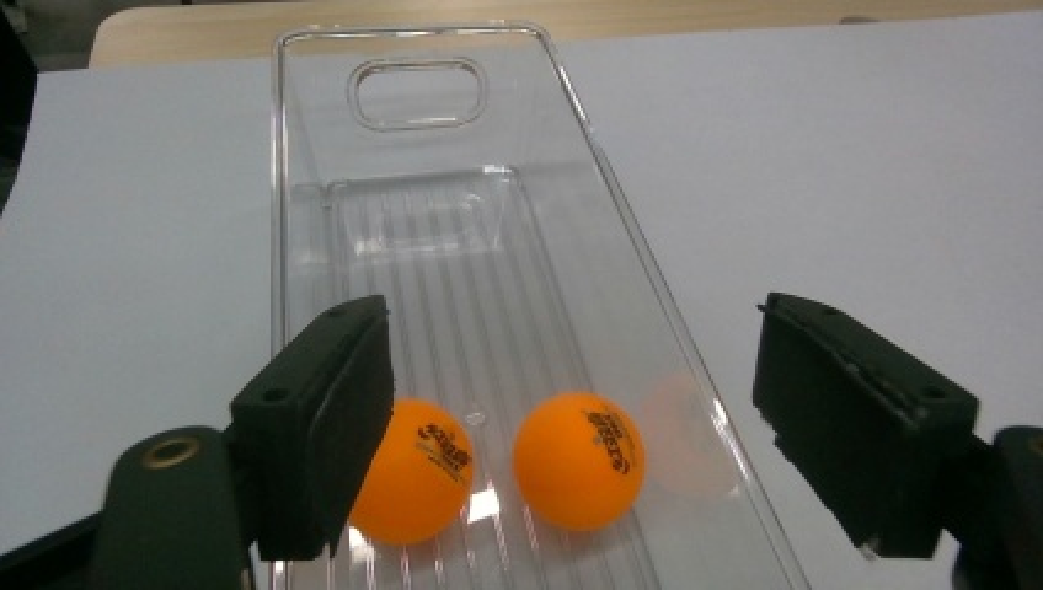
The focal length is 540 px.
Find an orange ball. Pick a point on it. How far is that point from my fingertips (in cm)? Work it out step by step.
Where the fingertips would meet: pixel (567, 330), depth ≈ 11.4 cm
Orange ball: pixel (576, 443), depth ≈ 14.9 cm
Ahead = object depth − fingertip depth = 14.9 − 11.4 = 3.5 cm
Right of the fingertips ≈ 0.6 cm
Down from the fingertips ≈ 3.4 cm
Straight-line distance = √(ahead² + right² + down²) = √(3.5² + 0.6² + 3.4²) = 4.9 cm
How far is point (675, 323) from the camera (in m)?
0.225
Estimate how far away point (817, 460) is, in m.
0.080
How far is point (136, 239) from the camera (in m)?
0.224
